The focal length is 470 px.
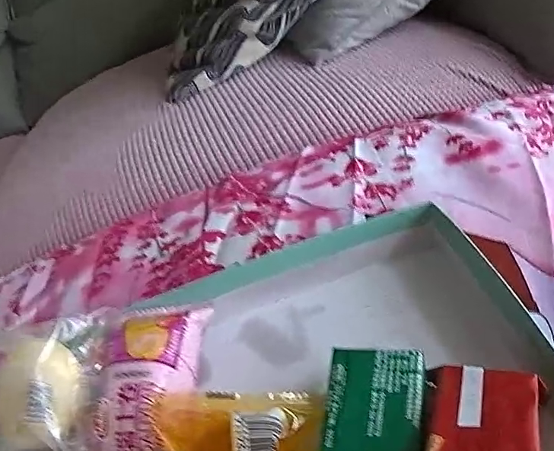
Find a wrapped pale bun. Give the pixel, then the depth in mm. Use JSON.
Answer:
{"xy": [36, 401], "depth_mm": 191}

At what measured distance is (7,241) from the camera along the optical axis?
0.44 metres

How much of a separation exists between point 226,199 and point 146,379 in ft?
0.59

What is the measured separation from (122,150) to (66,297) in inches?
7.68

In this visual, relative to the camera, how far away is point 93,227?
15.85 inches

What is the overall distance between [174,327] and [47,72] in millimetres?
836

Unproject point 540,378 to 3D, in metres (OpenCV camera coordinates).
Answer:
(0.113, 0.062, 0.171)

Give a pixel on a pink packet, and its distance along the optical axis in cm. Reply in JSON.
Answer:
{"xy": [135, 393], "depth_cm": 19.2}

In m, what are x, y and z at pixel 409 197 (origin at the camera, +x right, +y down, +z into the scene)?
(0.088, -0.020, 0.307)

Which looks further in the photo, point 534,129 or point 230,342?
point 534,129

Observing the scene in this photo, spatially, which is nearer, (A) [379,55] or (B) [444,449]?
(B) [444,449]

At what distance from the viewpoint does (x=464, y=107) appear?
0.41 metres

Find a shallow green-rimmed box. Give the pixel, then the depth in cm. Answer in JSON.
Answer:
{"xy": [493, 279], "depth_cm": 20.4}

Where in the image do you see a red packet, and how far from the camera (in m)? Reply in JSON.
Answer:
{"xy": [478, 439], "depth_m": 0.137}

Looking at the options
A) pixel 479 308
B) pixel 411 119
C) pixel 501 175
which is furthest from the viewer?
pixel 411 119

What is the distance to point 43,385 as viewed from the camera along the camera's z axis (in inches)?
7.70

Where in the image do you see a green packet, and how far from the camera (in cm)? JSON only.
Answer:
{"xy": [371, 431], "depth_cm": 16.0}

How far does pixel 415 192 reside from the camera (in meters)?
0.31

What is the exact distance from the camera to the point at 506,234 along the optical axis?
258 mm

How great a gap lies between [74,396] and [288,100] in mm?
339

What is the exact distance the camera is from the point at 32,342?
21.3 cm

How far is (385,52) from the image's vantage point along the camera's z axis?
488 mm
